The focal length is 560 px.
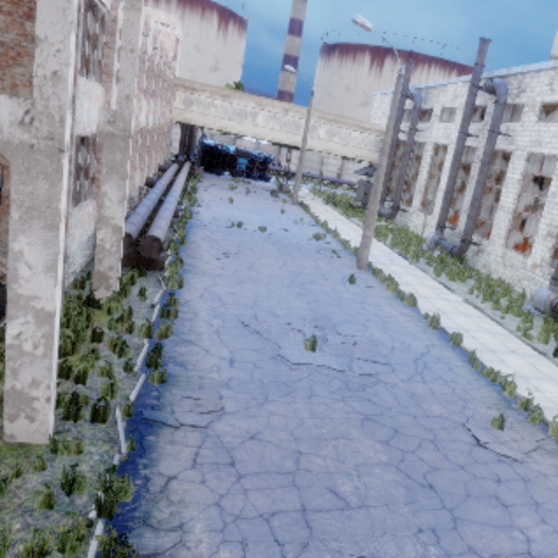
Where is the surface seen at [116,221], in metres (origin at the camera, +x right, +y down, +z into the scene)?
(-3.96, -1.37, 15.23)

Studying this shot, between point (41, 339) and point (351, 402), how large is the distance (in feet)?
20.0

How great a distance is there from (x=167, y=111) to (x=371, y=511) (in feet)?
137

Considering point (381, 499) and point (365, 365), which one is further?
point (365, 365)

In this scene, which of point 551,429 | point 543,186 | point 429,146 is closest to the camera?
point 551,429

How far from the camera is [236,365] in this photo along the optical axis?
12896 millimetres

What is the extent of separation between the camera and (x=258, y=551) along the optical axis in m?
7.08

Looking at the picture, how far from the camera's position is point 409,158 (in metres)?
43.8

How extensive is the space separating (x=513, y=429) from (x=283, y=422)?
518 centimetres

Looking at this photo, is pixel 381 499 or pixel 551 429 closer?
pixel 381 499

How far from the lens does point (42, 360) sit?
8696 millimetres

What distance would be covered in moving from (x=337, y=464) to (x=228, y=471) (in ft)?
6.08

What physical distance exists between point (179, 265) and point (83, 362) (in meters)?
9.14

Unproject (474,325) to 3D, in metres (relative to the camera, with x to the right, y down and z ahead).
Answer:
(7.17, 1.73, 19.51)

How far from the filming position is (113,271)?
15.5 m

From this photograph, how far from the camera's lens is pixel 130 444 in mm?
9057

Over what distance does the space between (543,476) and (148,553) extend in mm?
7163

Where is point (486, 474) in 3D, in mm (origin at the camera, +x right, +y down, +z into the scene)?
(3807, 3595, 9584)

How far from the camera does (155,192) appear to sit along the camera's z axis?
2915cm

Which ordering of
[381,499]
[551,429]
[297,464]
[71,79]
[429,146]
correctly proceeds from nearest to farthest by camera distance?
[71,79], [381,499], [297,464], [551,429], [429,146]

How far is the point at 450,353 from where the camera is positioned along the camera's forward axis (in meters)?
16.0

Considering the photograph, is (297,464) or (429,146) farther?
(429,146)

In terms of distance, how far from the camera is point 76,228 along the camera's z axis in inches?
670
